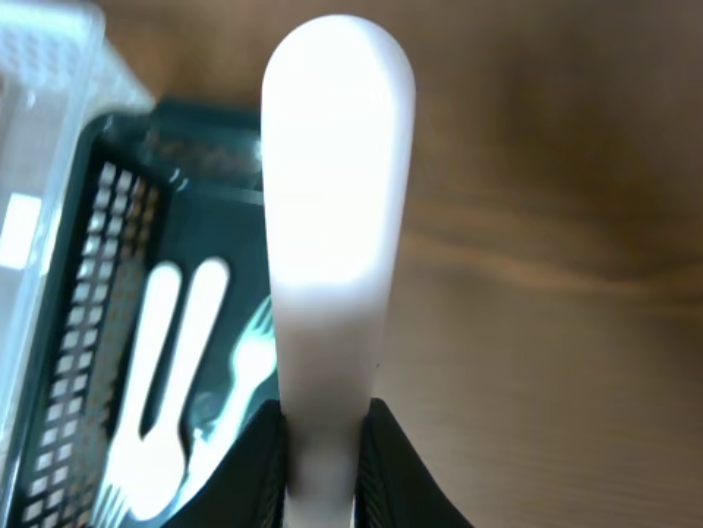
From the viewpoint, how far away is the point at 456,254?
0.295 metres

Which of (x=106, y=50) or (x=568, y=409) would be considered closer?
(x=106, y=50)

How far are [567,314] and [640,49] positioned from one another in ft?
0.556

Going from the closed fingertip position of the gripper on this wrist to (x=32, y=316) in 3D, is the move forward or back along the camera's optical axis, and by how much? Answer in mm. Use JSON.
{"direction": "forward", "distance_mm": 120}

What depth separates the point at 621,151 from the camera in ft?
0.975

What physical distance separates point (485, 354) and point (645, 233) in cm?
11.9

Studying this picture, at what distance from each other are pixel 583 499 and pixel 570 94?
0.791ft

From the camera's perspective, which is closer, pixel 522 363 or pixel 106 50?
pixel 106 50

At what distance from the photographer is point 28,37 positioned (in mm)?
239

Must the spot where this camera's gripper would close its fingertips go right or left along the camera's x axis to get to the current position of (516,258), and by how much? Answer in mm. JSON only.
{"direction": "right", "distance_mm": 106}

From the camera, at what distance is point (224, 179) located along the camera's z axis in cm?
29.2

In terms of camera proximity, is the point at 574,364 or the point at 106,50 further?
the point at 574,364

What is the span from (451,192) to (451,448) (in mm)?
154

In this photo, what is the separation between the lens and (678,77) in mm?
299

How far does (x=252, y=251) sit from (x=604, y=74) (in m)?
0.243

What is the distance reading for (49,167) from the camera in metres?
0.306

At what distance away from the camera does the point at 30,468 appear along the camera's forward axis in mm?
230

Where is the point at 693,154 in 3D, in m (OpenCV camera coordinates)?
(0.204, -0.065, 0.296)

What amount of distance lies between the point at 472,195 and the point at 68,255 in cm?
22.8

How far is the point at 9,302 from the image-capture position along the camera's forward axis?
0.984 feet

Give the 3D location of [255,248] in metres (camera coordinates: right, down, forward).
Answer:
(-0.060, -0.010, 0.293)

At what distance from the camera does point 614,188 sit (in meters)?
0.296

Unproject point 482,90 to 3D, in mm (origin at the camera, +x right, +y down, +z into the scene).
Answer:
(82, -109, 302)

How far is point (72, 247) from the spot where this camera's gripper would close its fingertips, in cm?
19.0

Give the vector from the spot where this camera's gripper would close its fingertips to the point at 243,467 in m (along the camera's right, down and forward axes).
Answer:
(-0.009, -0.004, -0.025)
